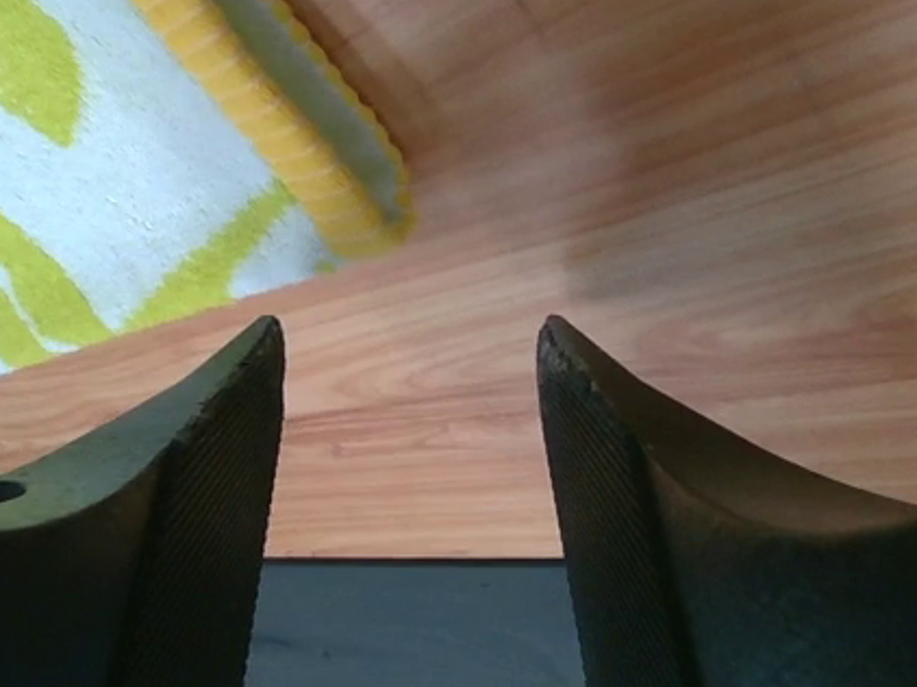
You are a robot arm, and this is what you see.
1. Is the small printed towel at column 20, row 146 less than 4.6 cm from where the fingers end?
no
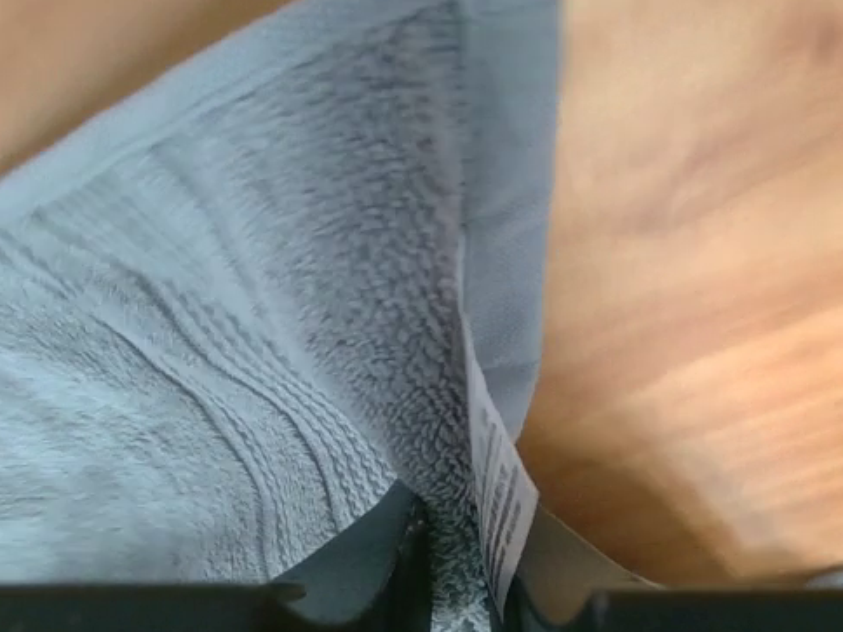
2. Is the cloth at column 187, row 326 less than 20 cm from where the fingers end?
yes
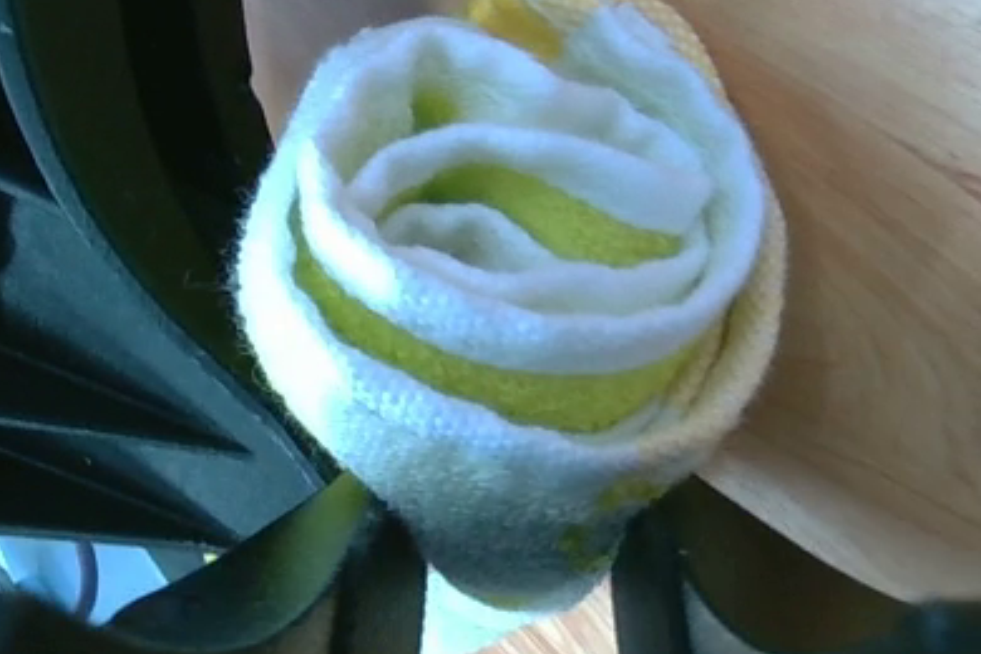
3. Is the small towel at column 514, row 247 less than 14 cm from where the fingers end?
yes
